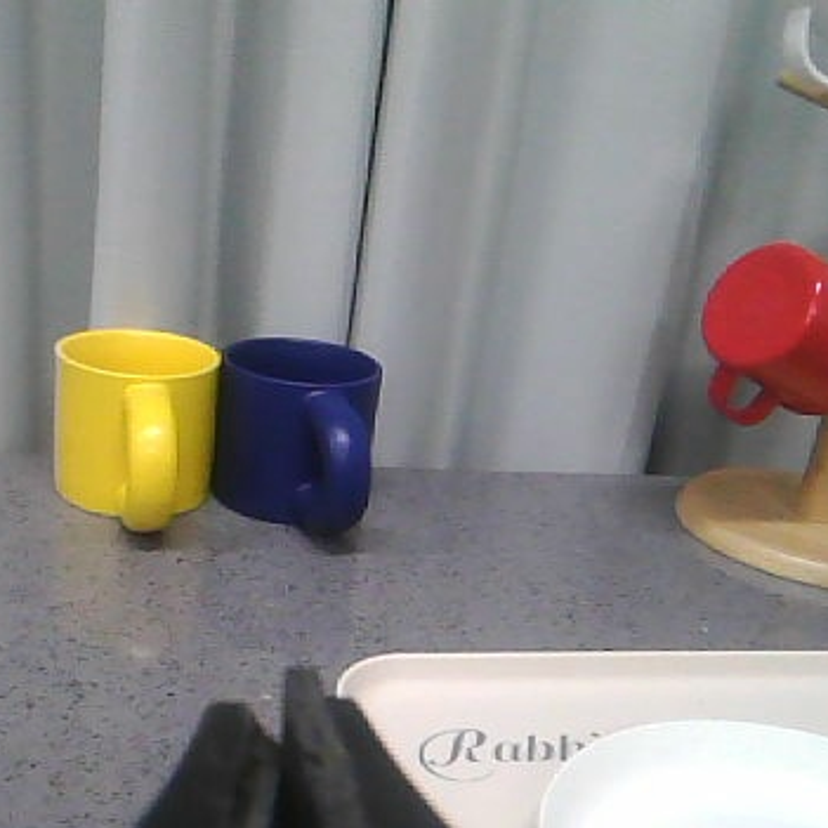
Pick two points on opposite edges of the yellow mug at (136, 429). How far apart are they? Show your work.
Real size ≈ 8.3 cm
Edges: (56, 423), (213, 436)
Apparent size = √((213 − 56)² + (436 − 423)²) = 158 px
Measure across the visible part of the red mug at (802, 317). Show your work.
Real size ≈ 8.4 cm
Edges: (797, 246), (810, 413)
Apparent size = √((810 − 797)² + (413 − 246)²) = 168 px
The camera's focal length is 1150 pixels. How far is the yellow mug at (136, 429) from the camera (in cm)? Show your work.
Depth = focal length × real size ÷ apparent size = 1150 × 8.3 ÷ 158 = 60.4 cm
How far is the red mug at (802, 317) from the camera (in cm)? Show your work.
Depth = focal length × real size ÷ apparent size = 1150 × 8.4 ÷ 168 = 57.5 cm
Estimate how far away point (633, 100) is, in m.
0.645
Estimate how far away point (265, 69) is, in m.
0.630
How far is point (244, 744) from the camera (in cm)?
10.5
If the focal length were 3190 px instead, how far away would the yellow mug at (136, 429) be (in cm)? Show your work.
Depth = focal length × real size ÷ apparent size = 3190 × 8.3 ÷ 158 = 167.6 cm
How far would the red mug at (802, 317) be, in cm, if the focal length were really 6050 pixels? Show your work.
Depth = focal length × real size ÷ apparent size = 6050 × 8.4 ÷ 168 = 302.5 cm
